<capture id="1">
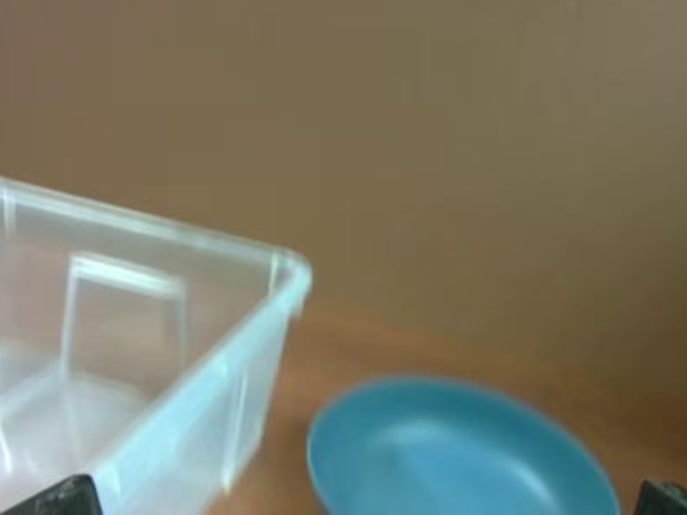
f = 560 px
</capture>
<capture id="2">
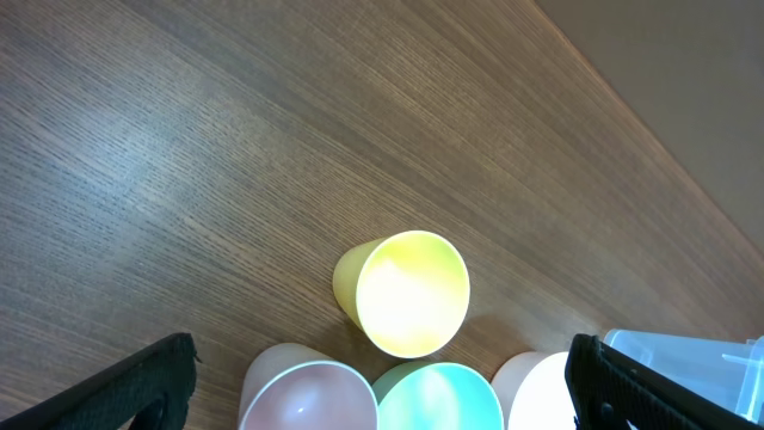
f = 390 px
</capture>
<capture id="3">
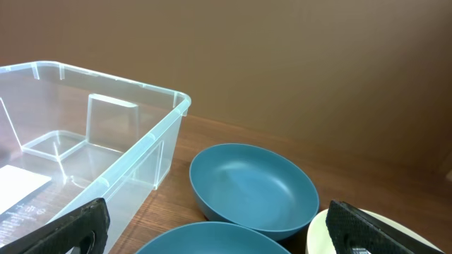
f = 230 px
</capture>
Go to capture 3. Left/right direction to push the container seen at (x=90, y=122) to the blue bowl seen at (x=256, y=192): right.
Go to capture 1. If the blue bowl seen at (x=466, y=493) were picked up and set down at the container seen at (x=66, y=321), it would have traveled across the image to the left.
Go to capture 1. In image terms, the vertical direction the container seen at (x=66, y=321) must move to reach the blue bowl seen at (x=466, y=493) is down.
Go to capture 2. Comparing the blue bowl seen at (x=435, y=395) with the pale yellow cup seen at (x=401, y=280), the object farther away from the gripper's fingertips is the blue bowl.
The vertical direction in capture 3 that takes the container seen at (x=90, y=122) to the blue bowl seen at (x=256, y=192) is down.
